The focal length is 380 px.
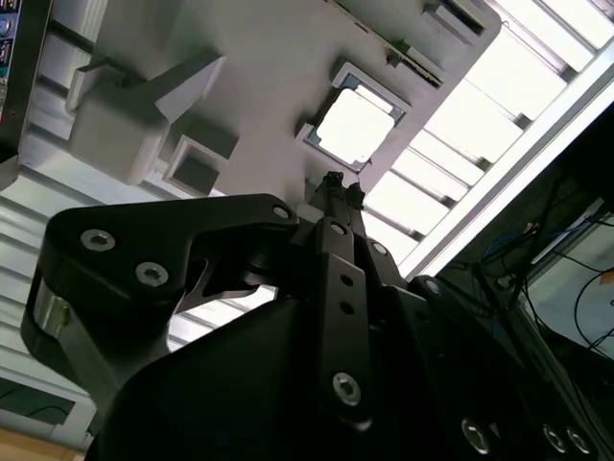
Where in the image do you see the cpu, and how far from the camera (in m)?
(356, 119), 0.258 m

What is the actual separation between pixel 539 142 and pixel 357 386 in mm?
294

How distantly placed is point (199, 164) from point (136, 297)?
23.3 centimetres

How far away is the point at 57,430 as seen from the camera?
0.808 metres

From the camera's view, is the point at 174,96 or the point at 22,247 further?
the point at 22,247

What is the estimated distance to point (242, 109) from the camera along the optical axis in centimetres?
27.1

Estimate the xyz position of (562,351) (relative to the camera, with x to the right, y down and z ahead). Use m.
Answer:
(1.045, 0.500, 1.528)

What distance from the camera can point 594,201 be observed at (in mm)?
981

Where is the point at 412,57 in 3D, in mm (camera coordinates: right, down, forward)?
(64, -104, 229)

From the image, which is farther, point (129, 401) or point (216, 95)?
point (216, 95)

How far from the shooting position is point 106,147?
14.0cm

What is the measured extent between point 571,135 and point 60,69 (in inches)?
14.73

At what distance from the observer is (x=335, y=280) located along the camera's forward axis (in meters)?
0.090

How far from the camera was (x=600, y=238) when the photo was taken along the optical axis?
44.82 inches

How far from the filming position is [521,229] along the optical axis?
128.0 centimetres

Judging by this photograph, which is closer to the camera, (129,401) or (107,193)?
(129,401)

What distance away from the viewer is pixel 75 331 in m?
0.071

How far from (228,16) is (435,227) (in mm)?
227
